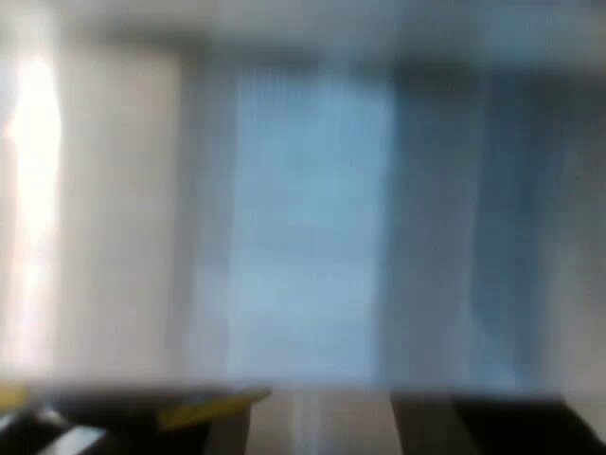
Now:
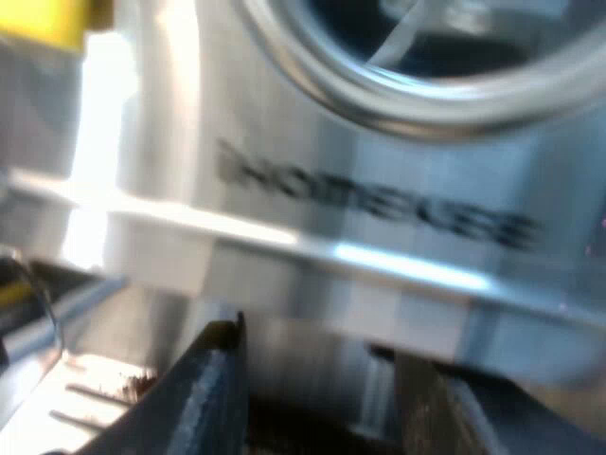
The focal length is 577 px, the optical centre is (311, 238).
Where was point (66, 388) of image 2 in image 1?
out of view
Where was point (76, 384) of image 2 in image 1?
out of view
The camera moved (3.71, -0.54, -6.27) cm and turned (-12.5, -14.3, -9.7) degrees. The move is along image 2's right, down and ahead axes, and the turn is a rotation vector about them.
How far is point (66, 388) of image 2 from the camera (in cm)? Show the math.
Same point in image 1: out of view, so can't triangulate
Depth by eye ≈ 27.3 cm
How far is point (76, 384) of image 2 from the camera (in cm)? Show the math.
Same point in image 1: out of view, so can't triangulate
Depth by eye ≈ 27.5 cm
